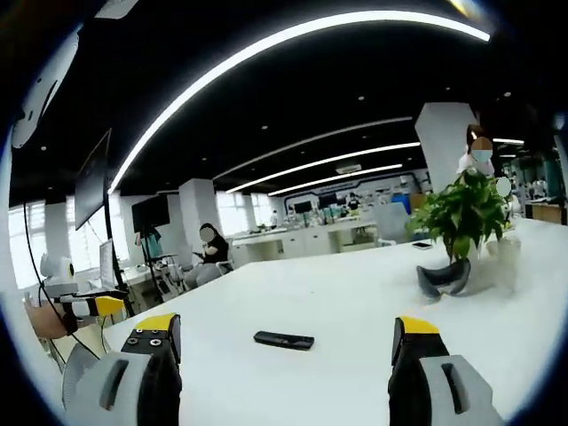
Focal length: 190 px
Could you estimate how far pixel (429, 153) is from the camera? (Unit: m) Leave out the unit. 2.25
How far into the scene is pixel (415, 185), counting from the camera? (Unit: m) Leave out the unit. 3.96
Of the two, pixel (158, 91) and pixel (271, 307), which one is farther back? pixel (158, 91)
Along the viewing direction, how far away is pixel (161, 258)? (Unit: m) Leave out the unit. 1.62
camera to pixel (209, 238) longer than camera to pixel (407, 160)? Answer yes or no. no
